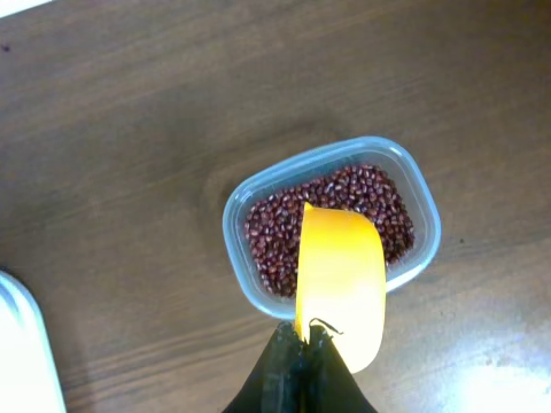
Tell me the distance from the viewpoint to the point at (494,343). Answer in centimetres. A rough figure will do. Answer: 32 cm
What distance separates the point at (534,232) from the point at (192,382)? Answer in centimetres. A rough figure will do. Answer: 35 cm
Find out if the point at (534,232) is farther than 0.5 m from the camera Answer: no
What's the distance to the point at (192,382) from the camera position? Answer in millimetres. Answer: 346 mm
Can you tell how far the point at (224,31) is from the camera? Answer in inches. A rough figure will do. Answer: 16 in
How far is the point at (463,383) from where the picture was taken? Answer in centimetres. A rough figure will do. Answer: 32 cm
